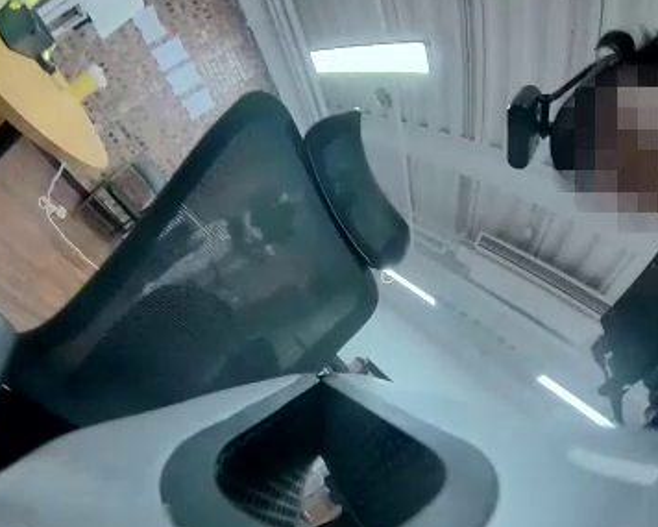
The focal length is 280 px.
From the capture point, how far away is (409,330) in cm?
415.1

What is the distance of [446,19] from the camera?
1.428 metres

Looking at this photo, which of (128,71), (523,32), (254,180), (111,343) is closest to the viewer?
(111,343)

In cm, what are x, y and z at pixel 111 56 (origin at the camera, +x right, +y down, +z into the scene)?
(-176.5, -165.0, 151.6)

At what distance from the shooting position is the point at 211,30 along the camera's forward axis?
1898mm

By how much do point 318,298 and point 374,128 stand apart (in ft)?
8.237

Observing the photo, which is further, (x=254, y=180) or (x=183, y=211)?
(x=254, y=180)

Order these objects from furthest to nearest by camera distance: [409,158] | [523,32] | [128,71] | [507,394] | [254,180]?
1. [507,394]
2. [409,158]
3. [128,71]
4. [523,32]
5. [254,180]

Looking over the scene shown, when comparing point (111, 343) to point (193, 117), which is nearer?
point (111, 343)

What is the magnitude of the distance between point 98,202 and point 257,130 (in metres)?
2.349

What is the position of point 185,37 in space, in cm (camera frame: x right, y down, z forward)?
(-125.3, -197.1, 180.3)

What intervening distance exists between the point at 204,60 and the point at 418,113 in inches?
80.84

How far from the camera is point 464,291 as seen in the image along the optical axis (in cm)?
324.8

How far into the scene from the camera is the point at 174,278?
319mm

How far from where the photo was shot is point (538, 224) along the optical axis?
211.5 cm

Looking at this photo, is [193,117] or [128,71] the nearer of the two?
[128,71]

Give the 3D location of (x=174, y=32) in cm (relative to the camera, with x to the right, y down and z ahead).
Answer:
(-132.8, -198.2, 172.1)

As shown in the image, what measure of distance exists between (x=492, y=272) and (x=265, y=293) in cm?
263.8

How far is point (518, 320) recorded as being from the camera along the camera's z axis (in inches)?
103.15

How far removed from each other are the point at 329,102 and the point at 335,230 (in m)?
2.810

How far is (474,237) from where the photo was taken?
2883 millimetres

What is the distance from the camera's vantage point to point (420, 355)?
395.3 centimetres

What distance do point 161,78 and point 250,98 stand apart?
246.9 cm
